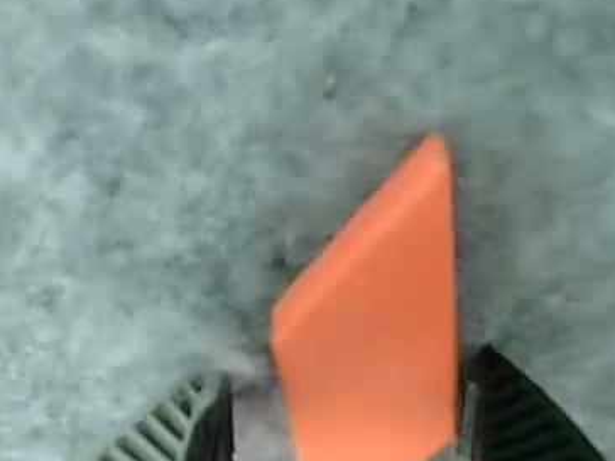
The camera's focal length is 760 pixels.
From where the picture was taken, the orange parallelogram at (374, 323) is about 10 centimeters away.
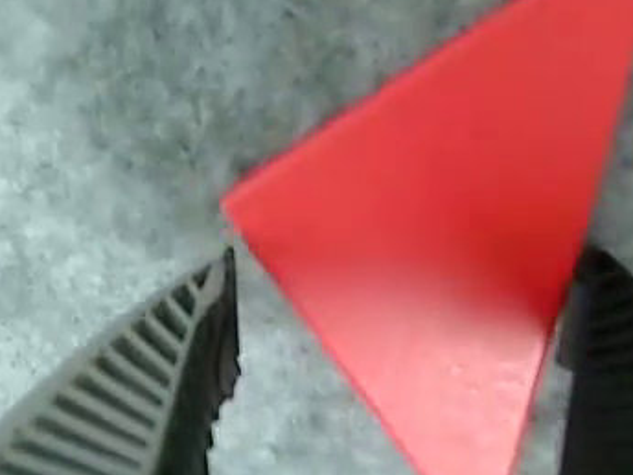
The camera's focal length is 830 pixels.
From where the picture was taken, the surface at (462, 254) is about 12 centimeters away.
